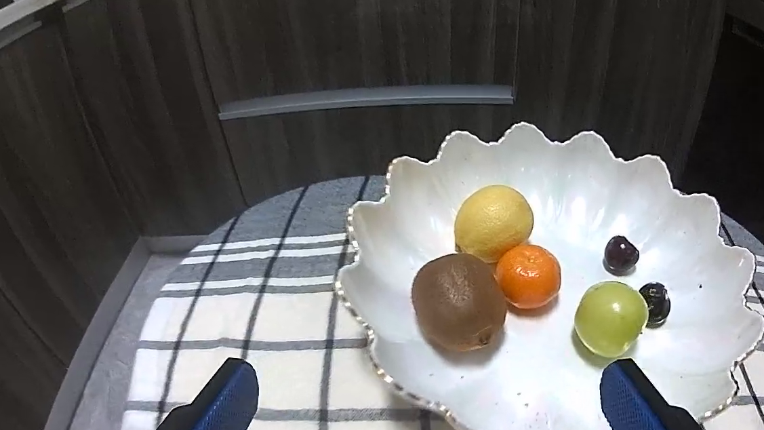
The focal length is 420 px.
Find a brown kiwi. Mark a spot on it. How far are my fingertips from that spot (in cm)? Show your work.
Where the fingertips would meet: pixel (428, 352), depth ≈ 13.1 cm
Brown kiwi: pixel (458, 301), depth ≈ 23.9 cm
Forward = object depth − fingertip depth = 23.9 − 13.1 = 10.8 cm
Right of the fingertips ≈ 1.7 cm
Down from the fingertips ≈ -0.2 cm
Total distance = √(forward² + right² + down²) = √(10.8² + 1.7² + (-0.2)²) = 10.9 cm
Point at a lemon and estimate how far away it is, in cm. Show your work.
Pixel: (495, 218)
Edge pixels: (457, 246), (524, 198)
Size in the image = √((524 − 457)² + (246 − 198)²) = 82 px
Physical size ≈ 6.0 cm
Depth = focal length × physical size / size in the image = 420 × 6.0 / 82 = 30.7 cm
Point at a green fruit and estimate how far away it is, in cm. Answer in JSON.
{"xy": [612, 313], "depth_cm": 23.0}
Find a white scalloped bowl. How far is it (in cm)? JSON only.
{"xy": [522, 396], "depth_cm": 23.9}
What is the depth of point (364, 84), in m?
0.721
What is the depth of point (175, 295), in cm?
31.0
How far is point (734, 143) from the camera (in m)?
0.596
